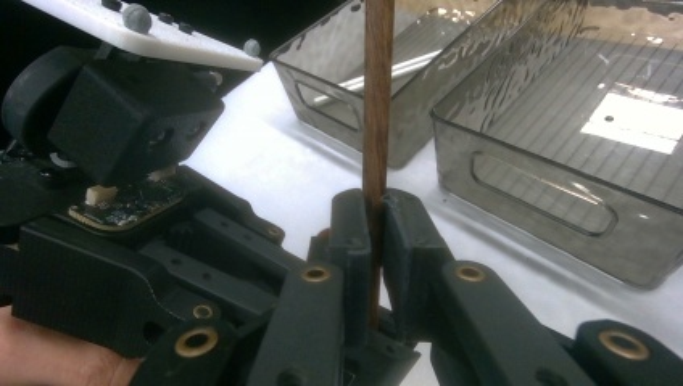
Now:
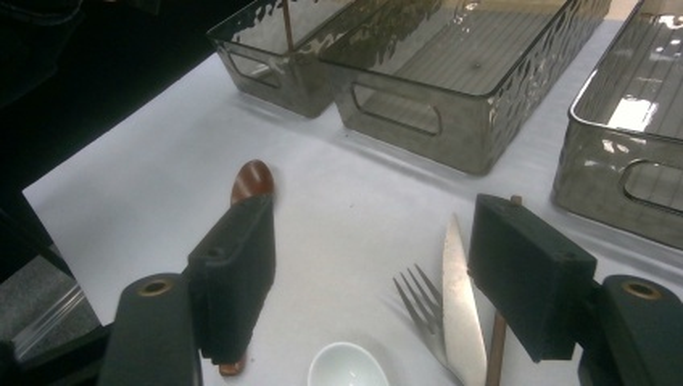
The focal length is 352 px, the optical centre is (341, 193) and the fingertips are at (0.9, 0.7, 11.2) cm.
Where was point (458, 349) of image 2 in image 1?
out of view
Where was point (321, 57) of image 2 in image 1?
[434, 112]
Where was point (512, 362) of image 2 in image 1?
out of view
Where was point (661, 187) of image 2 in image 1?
out of view
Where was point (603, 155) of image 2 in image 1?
out of view
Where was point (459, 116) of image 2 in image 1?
[648, 226]
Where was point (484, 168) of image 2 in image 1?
[654, 282]
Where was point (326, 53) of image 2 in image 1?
[439, 109]
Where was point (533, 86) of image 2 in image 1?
out of view
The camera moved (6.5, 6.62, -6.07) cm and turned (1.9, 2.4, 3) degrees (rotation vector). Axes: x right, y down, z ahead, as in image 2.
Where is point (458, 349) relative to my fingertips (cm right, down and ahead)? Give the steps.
Match in image 1: out of view, so can't triangulate
Depth ≈ 18.9 cm
Right of the camera ≈ 6.4 cm
Down from the camera ≈ 8.5 cm
From the fingertips = (right, down, depth) - fingertips = (6.4, 8.5, 18.9) - (0.9, 0.7, 11.2) = (5.5, 7.8, 7.7) cm
Is that point where the fingertips would close? no
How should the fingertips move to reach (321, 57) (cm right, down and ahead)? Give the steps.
Match in image 1: (434, 112)
Lens distortion: small
Without the rotation = (434, 112) rotated by (-1.9, -2.4, -3) degrees = (414, 121)
Parallax in x = 414 - 321 = 93 px
Pixels from centre = 414 - 341 = 73 px
Depth = (focal length × move right - pixels from centre × move ahead) / parallax = (352 × 6.5 - 73 × (-6.07)) / 93 = (2288 - (-443.11)) / 93 = 2731.11 / 93 = 29.4 cm
Right of the camera = (x - centre x) × depth / focal length = (321 - 341) × 29.4 / 352 = -1.7 cm
Down from the camera = (y - centre y) × depth / focal length = (57 - 193) × 29.4 / 352 = -11.4 cm
From the fingertips = (right, down, depth) - fingertips = (-1.7, -11.4, 29.4) - (0.9, 0.7, 11.2) = (-2.6, -12.1, 18.2) cm
Is that point where the fingertips would close? no
